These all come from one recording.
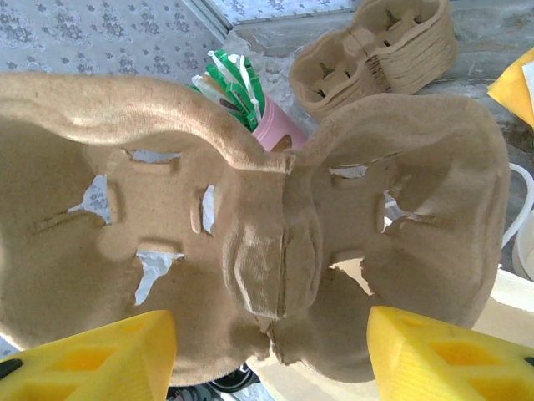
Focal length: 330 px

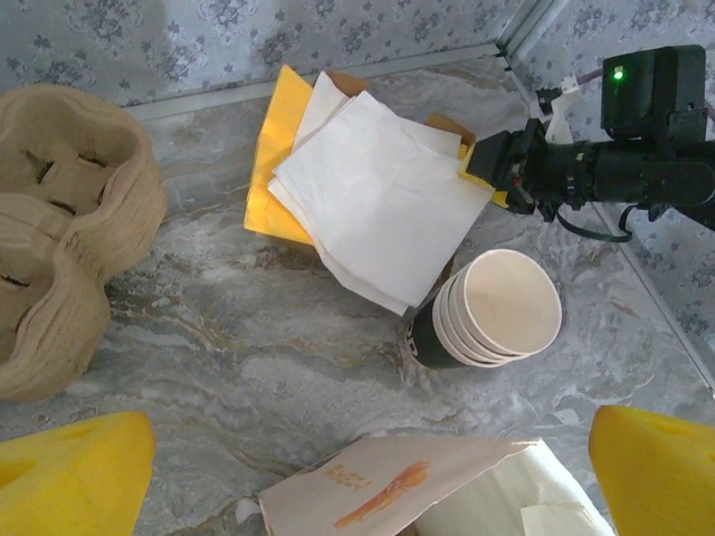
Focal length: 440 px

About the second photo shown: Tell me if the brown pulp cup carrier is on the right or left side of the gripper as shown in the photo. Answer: left
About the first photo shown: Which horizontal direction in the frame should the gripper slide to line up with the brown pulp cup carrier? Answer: right
